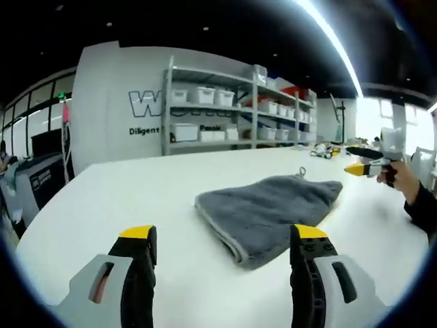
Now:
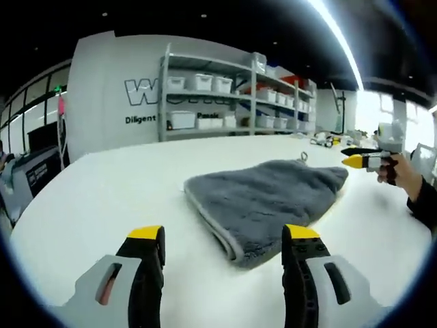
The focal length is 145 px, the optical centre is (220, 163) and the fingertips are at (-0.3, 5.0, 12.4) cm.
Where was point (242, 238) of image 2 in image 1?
[246, 245]
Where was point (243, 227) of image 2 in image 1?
[247, 236]
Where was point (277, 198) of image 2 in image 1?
[276, 212]
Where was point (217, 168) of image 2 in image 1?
[222, 185]
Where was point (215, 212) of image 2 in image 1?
[223, 224]
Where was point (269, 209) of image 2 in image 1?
[269, 221]
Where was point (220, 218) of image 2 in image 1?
[228, 229]
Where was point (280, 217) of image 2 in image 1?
[278, 228]
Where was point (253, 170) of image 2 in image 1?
[255, 186]
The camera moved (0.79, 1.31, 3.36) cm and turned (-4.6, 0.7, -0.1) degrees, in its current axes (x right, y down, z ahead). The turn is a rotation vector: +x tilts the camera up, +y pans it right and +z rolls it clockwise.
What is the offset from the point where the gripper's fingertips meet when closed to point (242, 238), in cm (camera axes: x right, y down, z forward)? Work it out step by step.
Match in image 1: (246, 245)
Lens distortion: too large to triangulate
Depth ≈ 11.9 cm
Right of the camera ≈ 1.9 cm
Down from the camera ≈ 6.8 cm
From the fingertips = (right, down, depth) − fingertips = (1.9, 6.8, 11.9) − (-0.3, 5.0, 12.4) = (2.2, 1.8, -0.5) cm
Would the fingertips close on that exact spot? maybe
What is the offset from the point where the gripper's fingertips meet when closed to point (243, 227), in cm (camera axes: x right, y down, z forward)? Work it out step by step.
Match in image 1: (247, 236)
Lens distortion: small
Corrected for the turn = (247, 236) rotated by (4.6, -0.7, 0.1) degrees = (244, 222)
Shift in y = 222 − 227 = -5 px, too small to triangulate
Depth ≈ 13.4 cm
Right of the camera ≈ 2.3 cm
Down from the camera ≈ 6.3 cm
From the fingertips = (right, down, depth) − fingertips = (2.3, 6.3, 13.4) − (-0.3, 5.0, 12.4) = (2.6, 1.3, 1.0) cm
Would the fingertips close on that exact spot? maybe
